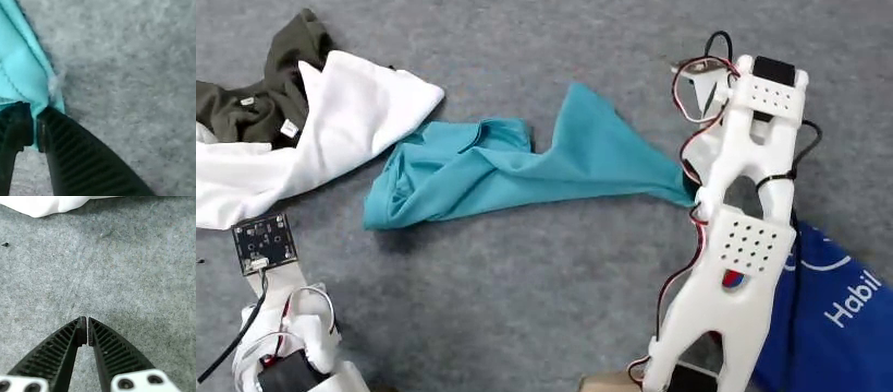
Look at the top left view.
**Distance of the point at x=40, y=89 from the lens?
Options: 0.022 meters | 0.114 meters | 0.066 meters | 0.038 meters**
0.114 meters

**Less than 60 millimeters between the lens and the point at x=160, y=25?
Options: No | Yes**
No

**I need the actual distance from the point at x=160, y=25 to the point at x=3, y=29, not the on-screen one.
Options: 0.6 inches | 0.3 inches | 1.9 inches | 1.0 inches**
1.9 inches

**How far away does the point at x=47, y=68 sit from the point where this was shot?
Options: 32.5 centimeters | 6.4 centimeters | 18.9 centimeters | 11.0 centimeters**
11.0 centimeters

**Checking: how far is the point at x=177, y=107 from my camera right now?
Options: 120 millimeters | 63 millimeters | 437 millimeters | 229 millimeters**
120 millimeters

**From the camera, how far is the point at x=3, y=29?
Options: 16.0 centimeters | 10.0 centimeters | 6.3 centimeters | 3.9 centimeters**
10.0 centimeters

